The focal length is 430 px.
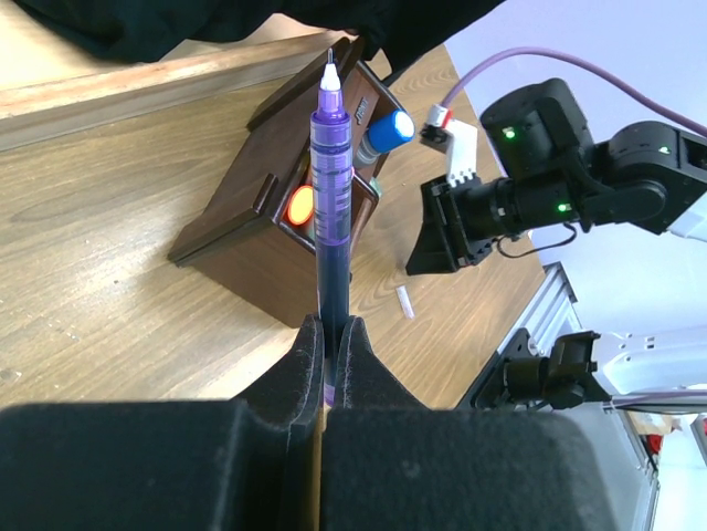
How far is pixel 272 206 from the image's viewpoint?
0.267 metres

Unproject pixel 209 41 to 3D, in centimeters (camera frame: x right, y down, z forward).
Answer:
(-14.1, -21.9, 41.1)

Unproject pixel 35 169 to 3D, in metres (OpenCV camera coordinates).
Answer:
(-0.231, -0.073, 0.308)

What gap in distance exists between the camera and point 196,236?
1.057ft

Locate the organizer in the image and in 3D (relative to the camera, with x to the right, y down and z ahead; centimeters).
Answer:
(249, 216), at (-6.7, -3.4, 26.9)

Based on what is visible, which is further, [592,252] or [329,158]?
[592,252]

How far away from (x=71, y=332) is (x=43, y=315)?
2.0 cm

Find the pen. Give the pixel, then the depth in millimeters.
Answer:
[331,188], 106 millimeters

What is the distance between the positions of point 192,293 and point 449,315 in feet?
1.154

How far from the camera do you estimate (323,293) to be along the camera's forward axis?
128 mm

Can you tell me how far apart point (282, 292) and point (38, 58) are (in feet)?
0.827

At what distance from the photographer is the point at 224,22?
39.6 cm

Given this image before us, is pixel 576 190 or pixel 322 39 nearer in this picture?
pixel 576 190

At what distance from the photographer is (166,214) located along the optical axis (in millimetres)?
365

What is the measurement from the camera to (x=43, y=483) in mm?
30

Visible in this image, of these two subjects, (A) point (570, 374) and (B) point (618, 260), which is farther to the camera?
(B) point (618, 260)

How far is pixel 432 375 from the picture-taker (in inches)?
21.51

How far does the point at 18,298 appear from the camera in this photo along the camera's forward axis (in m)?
0.286

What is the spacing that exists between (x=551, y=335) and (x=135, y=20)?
0.758 m
